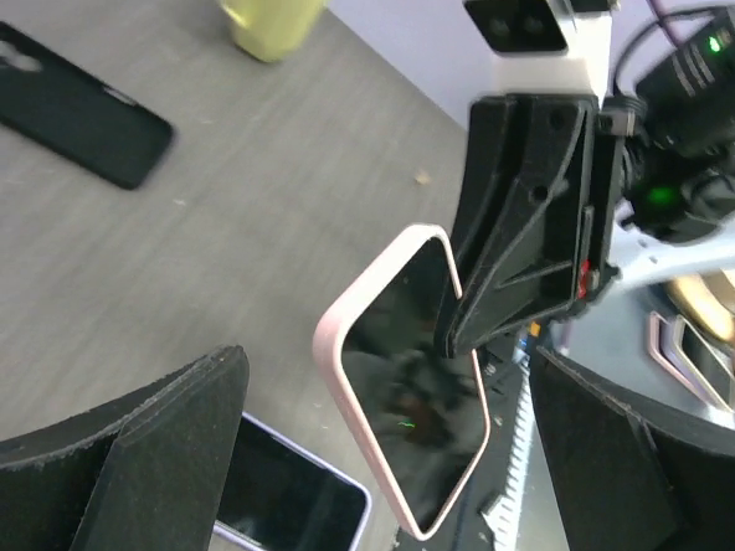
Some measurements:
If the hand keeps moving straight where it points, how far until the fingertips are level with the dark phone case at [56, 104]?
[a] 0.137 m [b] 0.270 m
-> b
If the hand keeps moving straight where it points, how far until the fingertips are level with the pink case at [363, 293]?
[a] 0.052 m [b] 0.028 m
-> b
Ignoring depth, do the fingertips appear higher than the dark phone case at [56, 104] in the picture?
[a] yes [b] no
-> b
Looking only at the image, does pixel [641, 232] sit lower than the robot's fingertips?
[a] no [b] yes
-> a
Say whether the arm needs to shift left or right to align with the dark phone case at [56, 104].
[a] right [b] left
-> b
